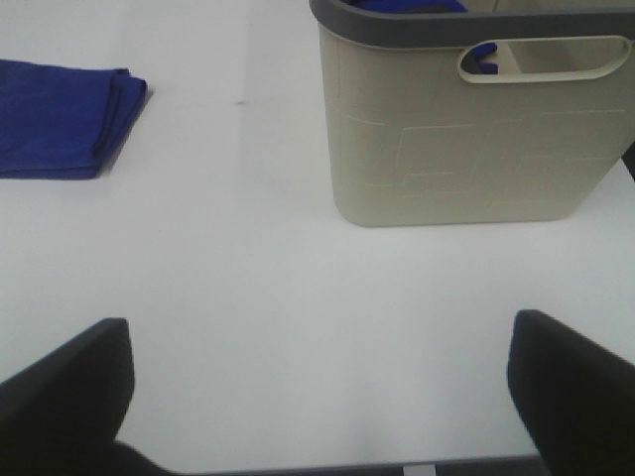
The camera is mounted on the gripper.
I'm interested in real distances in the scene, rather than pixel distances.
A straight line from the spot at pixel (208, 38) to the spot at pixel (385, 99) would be 0.384m long.
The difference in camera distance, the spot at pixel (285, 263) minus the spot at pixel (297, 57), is -0.168m.
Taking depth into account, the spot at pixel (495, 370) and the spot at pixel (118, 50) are 0.530m apart.
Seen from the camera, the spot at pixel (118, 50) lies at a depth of 0.591m.
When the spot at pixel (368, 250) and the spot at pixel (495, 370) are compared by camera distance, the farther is the spot at pixel (368, 250).
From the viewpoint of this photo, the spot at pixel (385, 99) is 0.293m away.
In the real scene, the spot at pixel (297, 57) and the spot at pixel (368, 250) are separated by 0.277m, point to point.
